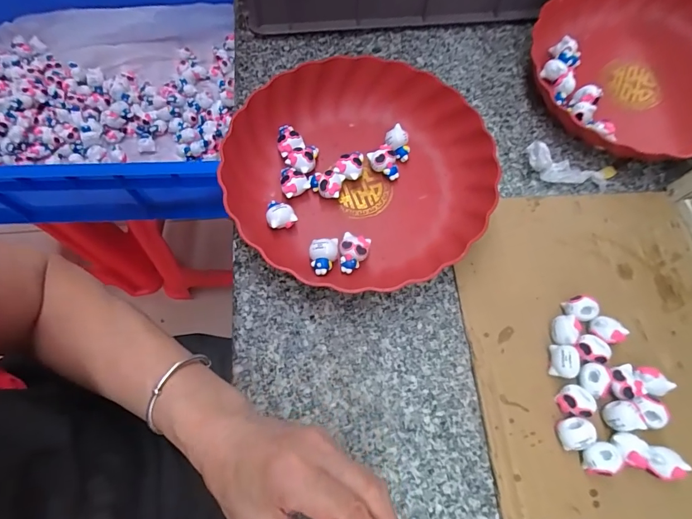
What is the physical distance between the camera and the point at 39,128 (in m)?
0.64

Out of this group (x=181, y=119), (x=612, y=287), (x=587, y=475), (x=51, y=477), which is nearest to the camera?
(x=51, y=477)

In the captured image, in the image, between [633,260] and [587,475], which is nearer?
[587,475]

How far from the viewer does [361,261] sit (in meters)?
0.36

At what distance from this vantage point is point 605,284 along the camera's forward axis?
370 millimetres

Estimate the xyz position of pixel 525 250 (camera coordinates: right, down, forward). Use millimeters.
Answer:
(170, -8, 379)

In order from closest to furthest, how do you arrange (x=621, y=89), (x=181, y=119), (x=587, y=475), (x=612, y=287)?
(x=587, y=475)
(x=612, y=287)
(x=621, y=89)
(x=181, y=119)

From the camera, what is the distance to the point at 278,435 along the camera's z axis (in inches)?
9.58

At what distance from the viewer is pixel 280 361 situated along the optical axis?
1.108ft

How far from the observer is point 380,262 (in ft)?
1.20

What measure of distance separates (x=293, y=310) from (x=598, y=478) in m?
0.27

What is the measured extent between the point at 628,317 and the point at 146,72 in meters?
0.83

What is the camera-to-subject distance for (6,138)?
625 millimetres

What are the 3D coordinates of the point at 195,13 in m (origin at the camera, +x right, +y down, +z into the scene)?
(-0.264, -0.429, 0.699)

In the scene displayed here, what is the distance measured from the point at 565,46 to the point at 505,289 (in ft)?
0.96

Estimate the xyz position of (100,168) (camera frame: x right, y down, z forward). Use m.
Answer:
(-0.323, -0.119, 0.525)

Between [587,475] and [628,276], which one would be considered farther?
[628,276]

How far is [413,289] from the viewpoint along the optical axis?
36.6 cm

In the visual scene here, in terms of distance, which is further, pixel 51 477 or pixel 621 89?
pixel 621 89

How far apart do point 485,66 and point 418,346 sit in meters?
0.34

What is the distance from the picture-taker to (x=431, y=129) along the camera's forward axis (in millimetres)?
417

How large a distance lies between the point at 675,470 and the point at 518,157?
0.984 feet

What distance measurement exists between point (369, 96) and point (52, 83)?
603 millimetres
